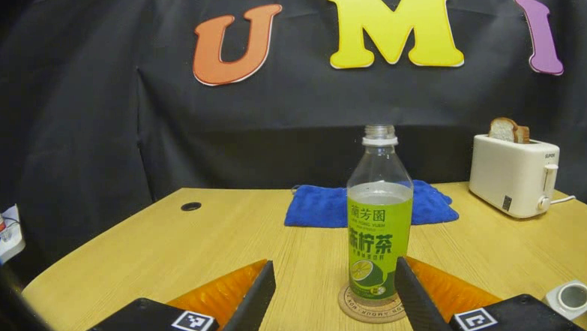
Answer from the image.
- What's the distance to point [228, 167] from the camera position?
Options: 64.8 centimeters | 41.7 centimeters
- 64.8 centimeters
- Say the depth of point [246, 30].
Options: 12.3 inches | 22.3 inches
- 22.3 inches
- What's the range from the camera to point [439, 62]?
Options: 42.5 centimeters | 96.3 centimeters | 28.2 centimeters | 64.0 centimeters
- 42.5 centimeters
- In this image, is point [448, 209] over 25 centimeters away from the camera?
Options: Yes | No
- Yes
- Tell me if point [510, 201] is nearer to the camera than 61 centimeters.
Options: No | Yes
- Yes
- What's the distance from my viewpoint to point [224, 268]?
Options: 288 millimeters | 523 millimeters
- 288 millimeters
